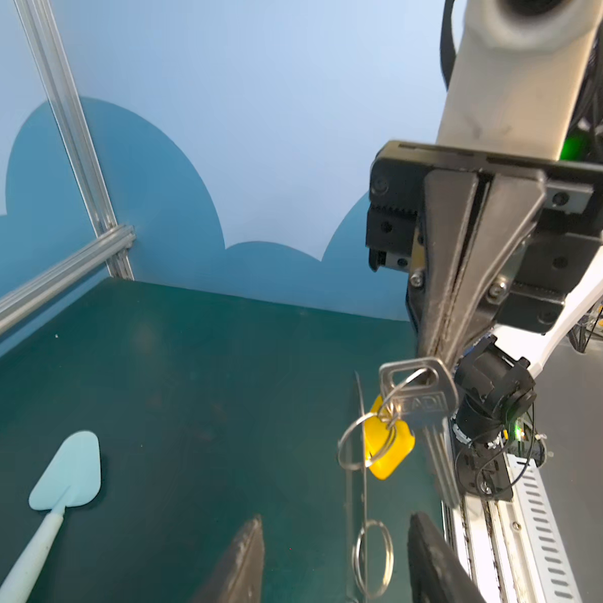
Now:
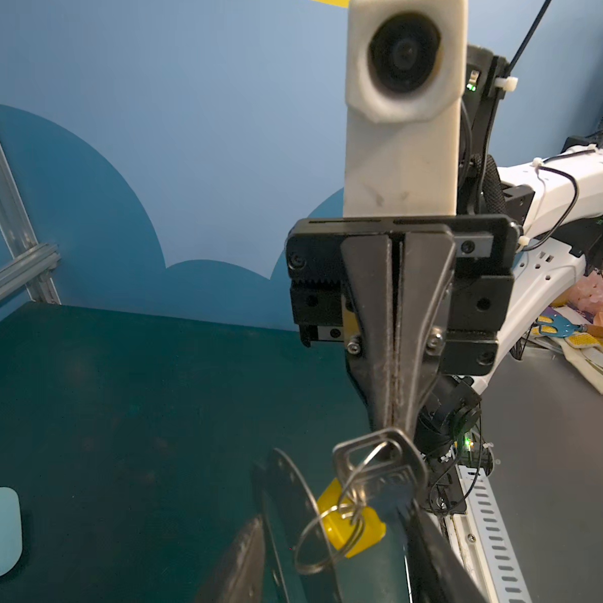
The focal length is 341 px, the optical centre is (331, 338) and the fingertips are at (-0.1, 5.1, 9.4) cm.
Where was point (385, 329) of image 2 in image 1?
[449, 269]
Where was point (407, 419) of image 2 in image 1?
[449, 353]
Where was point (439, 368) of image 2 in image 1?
[495, 317]
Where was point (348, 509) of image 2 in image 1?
[385, 416]
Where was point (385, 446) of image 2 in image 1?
[425, 371]
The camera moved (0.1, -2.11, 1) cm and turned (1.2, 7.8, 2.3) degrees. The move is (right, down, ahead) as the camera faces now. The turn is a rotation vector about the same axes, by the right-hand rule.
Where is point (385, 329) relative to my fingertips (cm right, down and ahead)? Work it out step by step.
Same point in image 1: (449, 269)
Lens distortion: small
Corrected for the turn = (449, 269) rotated by (-1.2, -7.8, -2.3) degrees = (396, 275)
Disparity in y = 275 - 329 = -54 px
Pixels from centre = 275 - 338 = -63 px
Depth = (focal length × move down - pixels from centre × move ahead) / disparity = (341 × (-2.11) - (-63) × 1) / (-54) = (-719.51 - (-63)) / (-54) = -656.51 / (-54) = 12.2 cm
Right of the camera = (x - centre x) × depth / focal length = (385 - 331) × 12.2 / 341 = 1.9 cm
Down from the camera = (y - centre y) × depth / focal length = (329 - 338) × 12.2 / 341 = -0.3 cm
Offset = (right, down, depth) - fingertips = (1.9, -0.3, 12.2) - (-0.1, 5.1, 9.4) = (2.0, -5.4, 2.8) cm
Is that point where the fingertips would close? no
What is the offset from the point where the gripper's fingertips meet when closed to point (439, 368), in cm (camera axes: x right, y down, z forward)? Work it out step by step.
Same point in image 1: (495, 317)
Lens distortion: small
Corrected for the turn = (495, 317) rotated by (-1.2, -7.8, -2.3) degrees = (440, 320)
Disparity in y = 320 - 368 = -48 px
Pixels from centre = 320 - 338 = -18 px
Depth = (focal length × move down - pixels from centre × move ahead) / disparity = (341 × (-2.11) - (-18) × 1) / (-48) = (-719.51 - (-18)) / (-48) = -701.51 / (-48) = 14.6 cm
Right of the camera = (x - centre x) × depth / focal length = (439 - 331) × 14.6 / 341 = 4.6 cm
Down from the camera = (y - centre y) × depth / focal length = (368 - 338) × 14.6 / 341 = 1.3 cm
Offset = (right, down, depth) - fingertips = (4.6, 1.3, 14.6) - (-0.1, 5.1, 9.4) = (4.7, -3.8, 5.2) cm
Is that point where the fingertips would close? no
